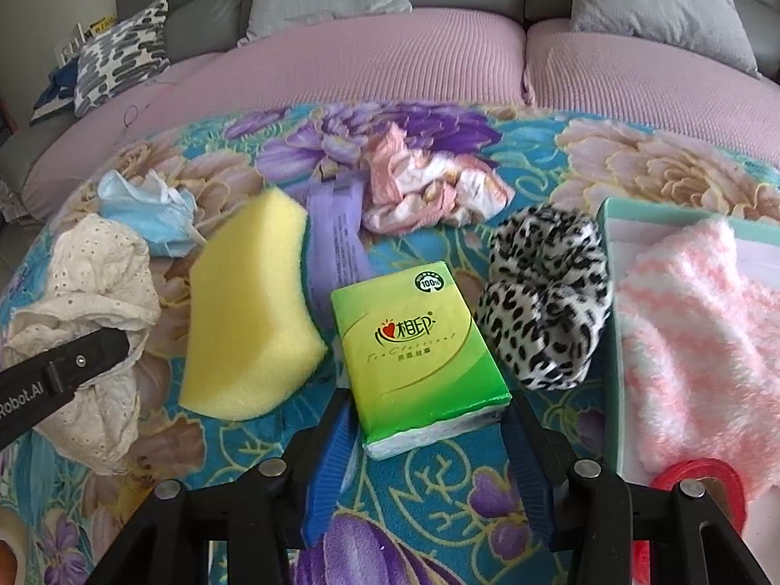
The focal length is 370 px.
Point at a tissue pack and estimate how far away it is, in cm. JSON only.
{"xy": [426, 379], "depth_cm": 11.0}
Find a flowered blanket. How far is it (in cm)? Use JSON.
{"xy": [430, 560], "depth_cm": 11.6}
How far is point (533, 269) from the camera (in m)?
0.158
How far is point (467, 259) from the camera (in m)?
0.196
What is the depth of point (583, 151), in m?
0.245
